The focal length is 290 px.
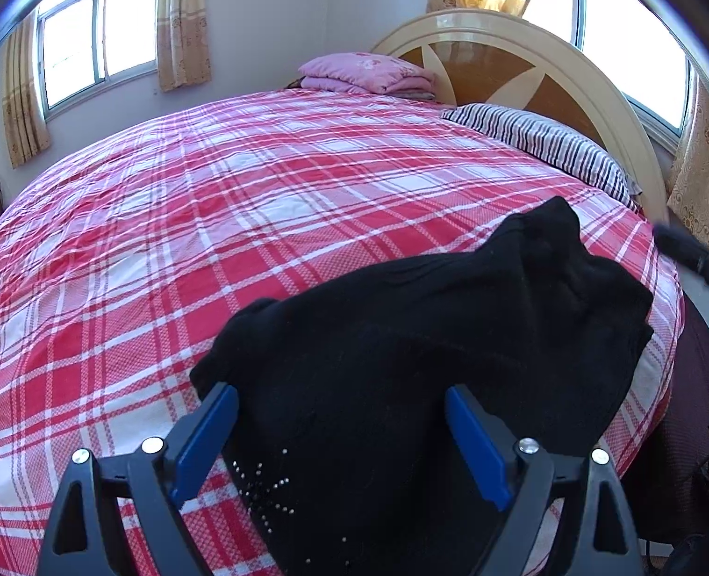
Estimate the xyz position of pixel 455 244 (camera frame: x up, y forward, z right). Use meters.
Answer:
(0.038, 0.233, 0.087)

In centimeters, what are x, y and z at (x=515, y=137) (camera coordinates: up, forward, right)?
(42.4, 62.3, 45.0)

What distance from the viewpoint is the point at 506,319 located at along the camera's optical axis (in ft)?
0.416

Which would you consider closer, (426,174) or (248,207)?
(248,207)

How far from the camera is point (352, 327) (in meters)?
0.121

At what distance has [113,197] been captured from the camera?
0.975 feet

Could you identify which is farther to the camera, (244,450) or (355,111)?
(355,111)

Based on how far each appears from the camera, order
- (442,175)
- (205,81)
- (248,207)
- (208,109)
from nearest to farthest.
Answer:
1. (248,207)
2. (442,175)
3. (208,109)
4. (205,81)

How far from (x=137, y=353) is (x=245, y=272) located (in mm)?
98

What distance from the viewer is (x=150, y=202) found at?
0.924 ft

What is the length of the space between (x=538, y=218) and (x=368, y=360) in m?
0.167

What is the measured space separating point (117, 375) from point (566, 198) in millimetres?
574

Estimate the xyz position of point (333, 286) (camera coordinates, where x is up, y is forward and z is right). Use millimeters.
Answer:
(1, 133, -10)

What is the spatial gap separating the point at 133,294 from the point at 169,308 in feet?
0.151

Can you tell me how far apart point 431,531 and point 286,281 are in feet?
0.561

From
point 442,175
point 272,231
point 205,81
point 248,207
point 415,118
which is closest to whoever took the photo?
point 272,231

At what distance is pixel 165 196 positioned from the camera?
29.1 centimetres

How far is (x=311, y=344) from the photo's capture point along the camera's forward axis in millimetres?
117

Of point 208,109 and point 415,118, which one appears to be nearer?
point 415,118

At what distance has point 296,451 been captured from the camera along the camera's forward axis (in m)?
0.093

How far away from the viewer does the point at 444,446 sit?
0.096m

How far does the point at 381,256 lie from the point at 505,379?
0.132 meters

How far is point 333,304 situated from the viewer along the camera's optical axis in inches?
5.02
